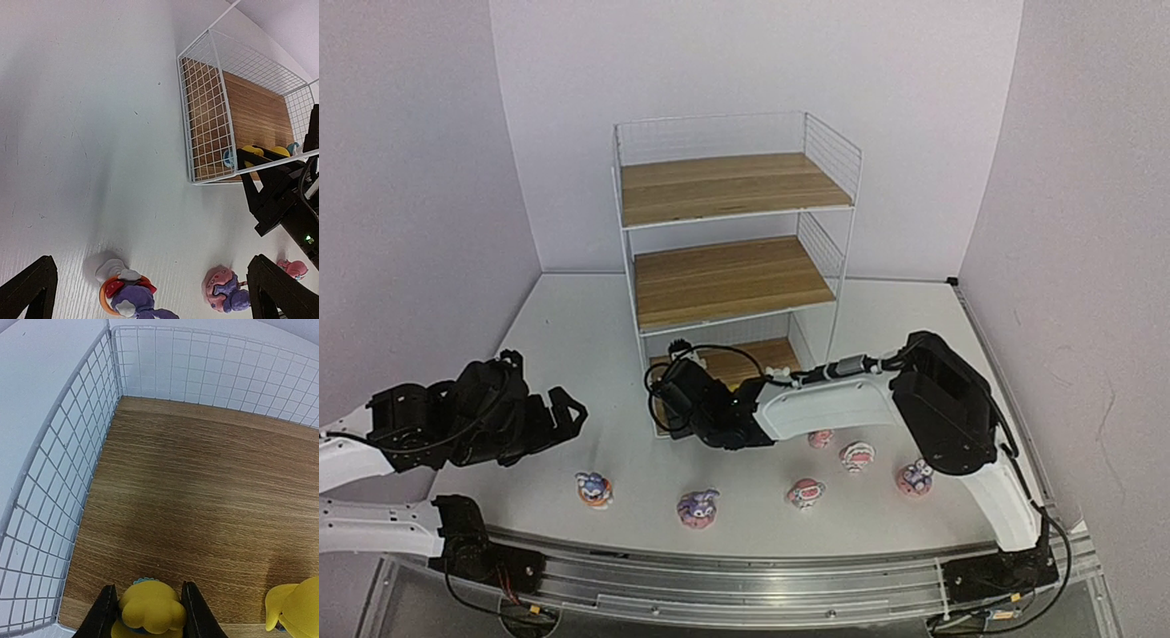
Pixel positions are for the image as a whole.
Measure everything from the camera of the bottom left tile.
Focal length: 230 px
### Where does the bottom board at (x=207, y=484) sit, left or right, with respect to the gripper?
Right.

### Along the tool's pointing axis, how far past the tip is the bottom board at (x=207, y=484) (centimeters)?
7.7 cm.

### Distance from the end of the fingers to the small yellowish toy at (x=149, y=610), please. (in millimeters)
21 mm.

